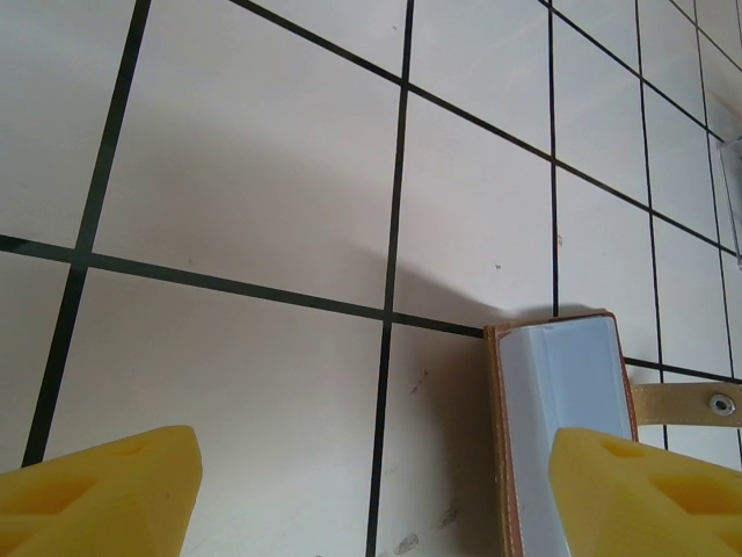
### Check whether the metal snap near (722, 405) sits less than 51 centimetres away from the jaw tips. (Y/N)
Y

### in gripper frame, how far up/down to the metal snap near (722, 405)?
8.0 centimetres down

